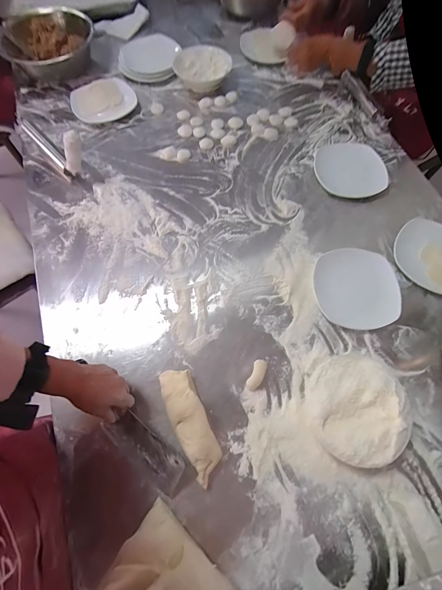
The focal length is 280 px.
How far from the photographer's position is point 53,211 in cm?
70.2

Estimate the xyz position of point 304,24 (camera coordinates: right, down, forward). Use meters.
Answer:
(0.262, -0.849, 0.879)

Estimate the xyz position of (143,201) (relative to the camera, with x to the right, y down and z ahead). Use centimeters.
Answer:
(-19.6, -23.6, 70.8)

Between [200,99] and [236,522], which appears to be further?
[200,99]

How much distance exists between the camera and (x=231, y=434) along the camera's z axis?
0.511 metres

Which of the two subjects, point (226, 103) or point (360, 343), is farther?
point (226, 103)

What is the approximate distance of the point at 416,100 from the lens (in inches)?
33.76

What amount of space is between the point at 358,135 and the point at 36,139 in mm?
906

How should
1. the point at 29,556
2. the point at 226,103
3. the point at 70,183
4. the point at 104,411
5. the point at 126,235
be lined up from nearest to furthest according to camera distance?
the point at 29,556 → the point at 104,411 → the point at 126,235 → the point at 70,183 → the point at 226,103

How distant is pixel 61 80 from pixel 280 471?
1.195m

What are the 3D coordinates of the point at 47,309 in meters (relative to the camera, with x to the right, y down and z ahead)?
(-0.371, 0.030, 0.598)

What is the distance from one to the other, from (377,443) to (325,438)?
8.1 centimetres

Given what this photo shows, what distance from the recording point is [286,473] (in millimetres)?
495

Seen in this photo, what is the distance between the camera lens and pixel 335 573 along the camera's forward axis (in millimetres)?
443

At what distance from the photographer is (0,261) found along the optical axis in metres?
0.805

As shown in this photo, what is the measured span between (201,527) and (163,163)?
2.647 ft

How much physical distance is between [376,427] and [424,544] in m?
0.167

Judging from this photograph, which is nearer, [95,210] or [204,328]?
[204,328]

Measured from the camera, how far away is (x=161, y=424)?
0.520m

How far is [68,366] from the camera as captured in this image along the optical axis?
395 mm

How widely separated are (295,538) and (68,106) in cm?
118.8

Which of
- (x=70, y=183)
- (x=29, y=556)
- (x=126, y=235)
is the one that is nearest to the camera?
(x=29, y=556)

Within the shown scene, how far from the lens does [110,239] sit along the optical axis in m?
0.667
